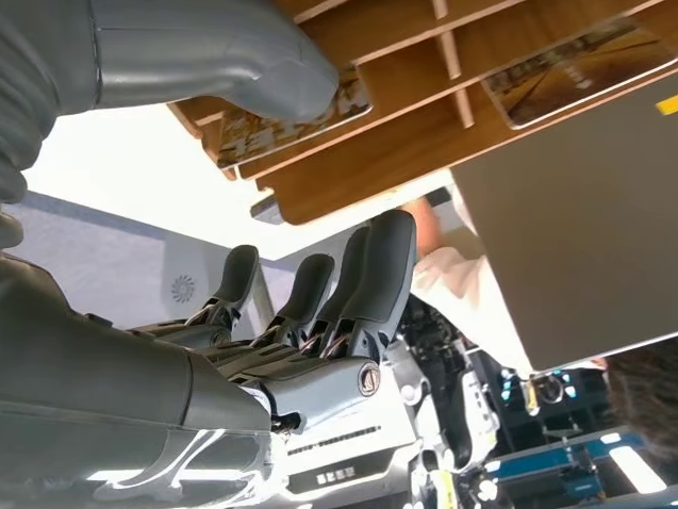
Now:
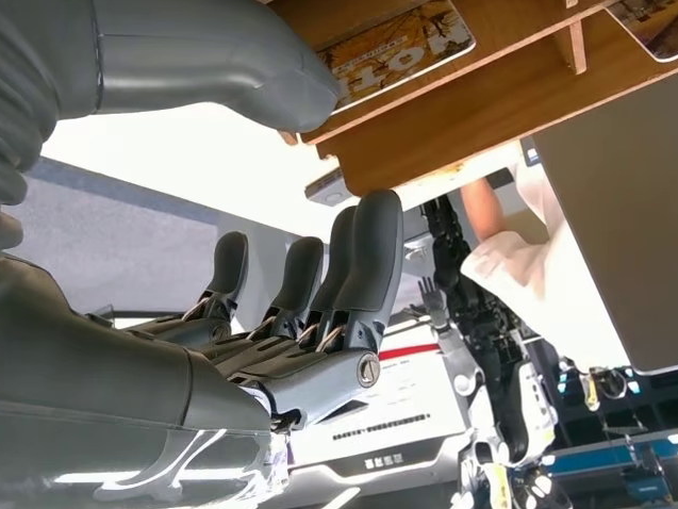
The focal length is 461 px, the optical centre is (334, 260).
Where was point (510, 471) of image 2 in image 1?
[455, 477]
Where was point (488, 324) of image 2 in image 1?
[432, 335]
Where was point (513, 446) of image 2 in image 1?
[458, 452]
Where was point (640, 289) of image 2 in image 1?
[536, 300]
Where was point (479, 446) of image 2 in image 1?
[426, 454]
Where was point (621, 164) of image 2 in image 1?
[522, 193]
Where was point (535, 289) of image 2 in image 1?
[471, 300]
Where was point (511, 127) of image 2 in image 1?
[412, 170]
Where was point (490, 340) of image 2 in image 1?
[434, 350]
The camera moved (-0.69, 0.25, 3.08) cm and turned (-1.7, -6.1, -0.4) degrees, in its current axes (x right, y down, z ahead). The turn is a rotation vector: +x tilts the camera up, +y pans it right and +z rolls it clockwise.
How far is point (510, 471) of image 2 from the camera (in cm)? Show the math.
Same point in image 1: (455, 477)
Lens distortion: small
With the camera's turn undone = (455, 477) rotated by (1.7, 6.1, 0.4) degrees = (506, 469)
Disparity in x = 506 - 510 = -4 px, too small to triangulate
Depth by eye: about 191.7 cm
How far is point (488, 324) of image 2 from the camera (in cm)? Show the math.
Same point in image 1: (432, 335)
Lens distortion: small
With the camera's turn undone = (432, 335) rotated by (1.7, 6.1, 0.4) degrees = (484, 324)
Disparity in x = 484 - 488 = -4 px, too small to triangulate
Depth by eye: about 197.0 cm
